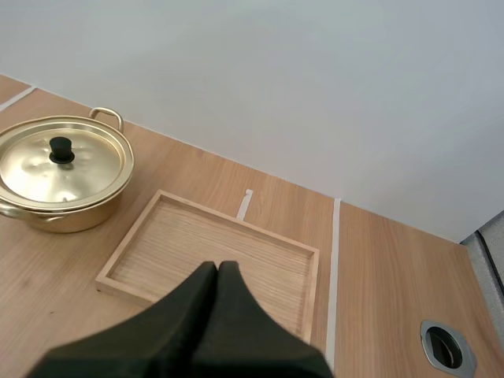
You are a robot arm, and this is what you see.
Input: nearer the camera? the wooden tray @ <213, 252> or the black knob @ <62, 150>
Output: the black knob
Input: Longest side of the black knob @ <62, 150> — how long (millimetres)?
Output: 33 mm
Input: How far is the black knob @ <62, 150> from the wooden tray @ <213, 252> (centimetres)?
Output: 23.0 cm
